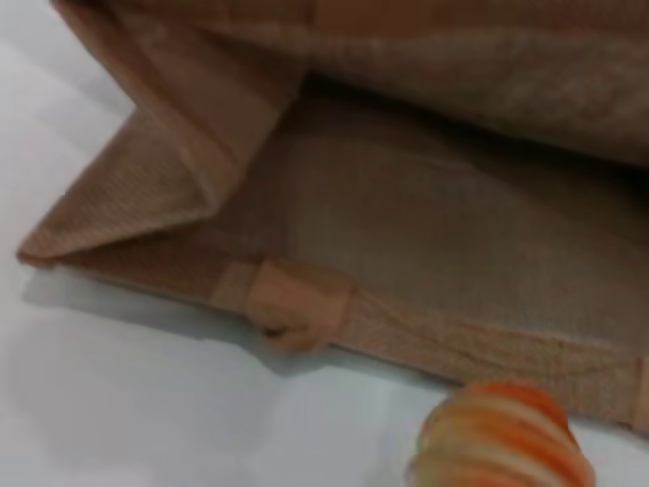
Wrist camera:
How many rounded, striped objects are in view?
One
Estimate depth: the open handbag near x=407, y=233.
about 263 mm
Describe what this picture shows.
An open brown bag lies on a white surface, with a rounded orange and cream striped object near the bottom edge of the view.
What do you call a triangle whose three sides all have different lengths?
A scalene triangle
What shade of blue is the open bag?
It isn't blue; it's brown.
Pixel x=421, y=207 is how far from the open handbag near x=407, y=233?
about 17 mm
